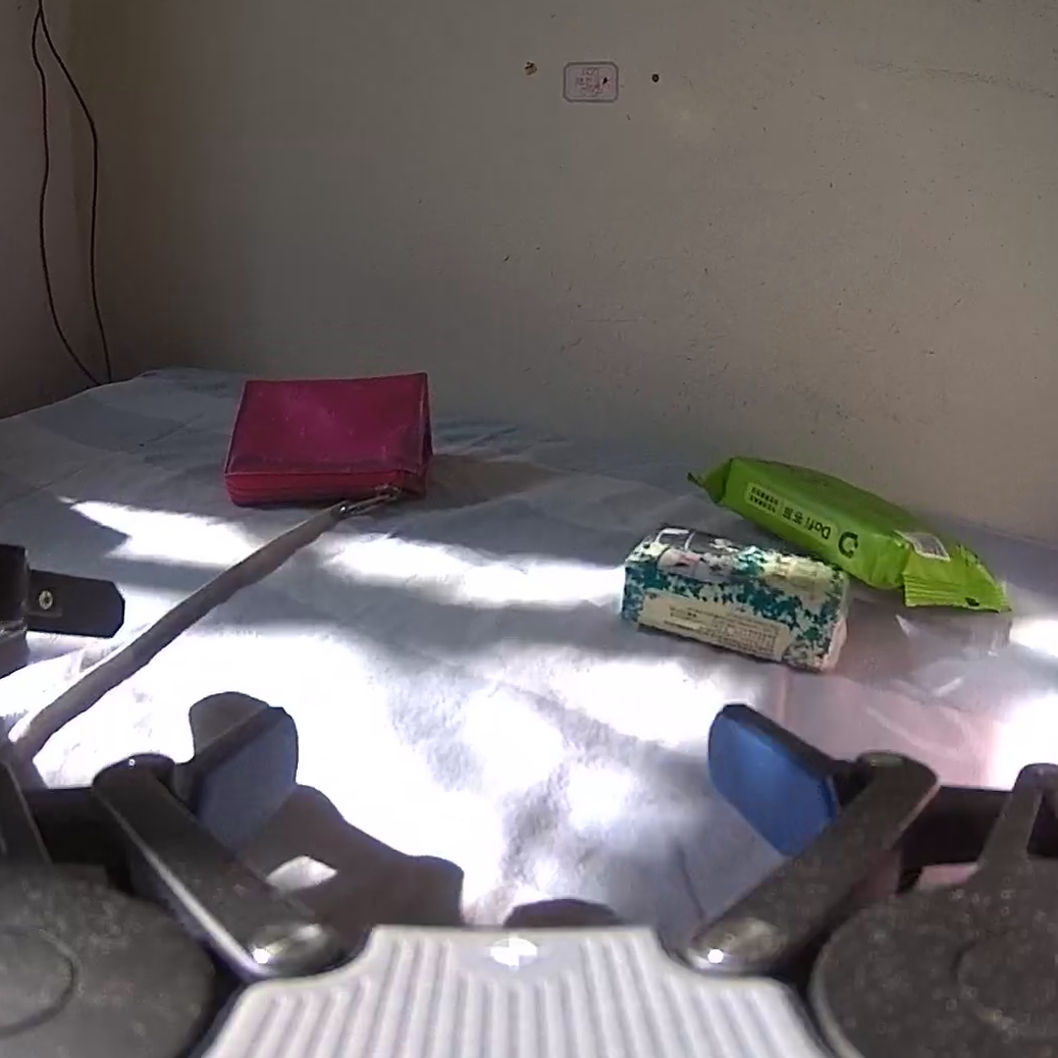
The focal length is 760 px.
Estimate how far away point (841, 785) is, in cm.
8.8
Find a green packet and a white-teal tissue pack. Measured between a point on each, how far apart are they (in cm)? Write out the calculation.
Green packet: pixel (852, 533), depth ≈ 26.5 cm
White-teal tissue pack: pixel (737, 599), depth ≈ 24.1 cm
Gap across the image ≈ 5.8 cm
Depth gap = 26.5 - 24.1 = 2.4 cm
Distance = √(gap across the image² + depth gap²) = √(5.8² + 2.4²) = 6.3 cm
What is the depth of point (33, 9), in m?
0.50
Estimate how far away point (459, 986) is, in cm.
5.2
